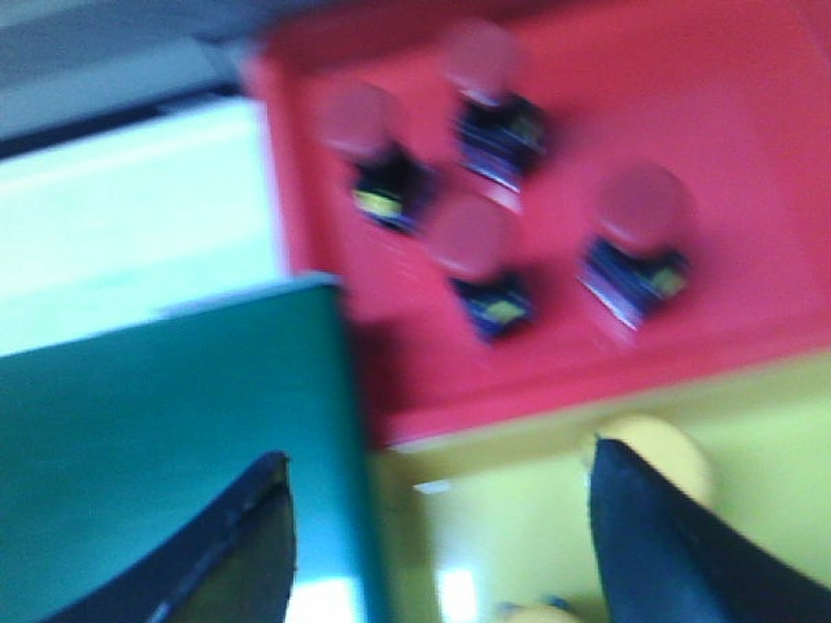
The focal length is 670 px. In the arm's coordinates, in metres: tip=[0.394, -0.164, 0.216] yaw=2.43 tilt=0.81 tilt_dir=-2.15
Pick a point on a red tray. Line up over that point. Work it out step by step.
Red tray: pixel (750, 96)
Going straight down, the gripper lands at: (516, 581)
Offset right in the image ≈ 0.141 m
Offset up in the image ≈ 0.239 m
Image right, in the arm's axes = (cos(yaw), sin(yaw)) = (cos(2.43), sin(2.43)) = (-0.757, 0.653)
Image up, in the arm's axes = (-sin(yaw), cos(yaw)) = (-0.653, -0.757)
Move = offset right × image right + offset up × image up = 0.141 × (-0.757, 0.653) + 0.239 × (-0.653, -0.757) = (-0.263, -0.089) m
Goal = tip + move = (0.394, -0.164) + (-0.263, -0.089) = (0.131, -0.253) m
Distance to move = √((-0.263)² + (-0.089)²) = 0.278 m
Lined up before moving (within 0.02 m)? 0.278 ≥ 0.02, so no
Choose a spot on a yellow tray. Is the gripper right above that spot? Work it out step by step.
Yellow tray: pixel (483, 507)
Going straight down, the gripper lands at: (516, 581)
Offset right in the image ≈ -0.013 m
Offset up in the image ≈ 0.031 m
Image right, in the arm's axes = (cos(yaw), sin(yaw)) = (cos(2.43), sin(2.43)) = (-0.757, 0.653)
Image up, in the arm's axes = (-sin(yaw), cos(yaw)) = (-0.653, -0.757)
Move = offset right × image right + offset up × image up = -0.013 × (-0.757, 0.653) + 0.031 × (-0.653, -0.757) = (-0.010, -0.032) m
Goal = tip + move = (0.394, -0.164) + (-0.010, -0.032) = (0.384, -0.196) m
Distance to move = √((-0.010)² + (-0.032)²) = 0.034 m
Lined up (within 0.02 m)? 0.034 ≥ 0.02, so no
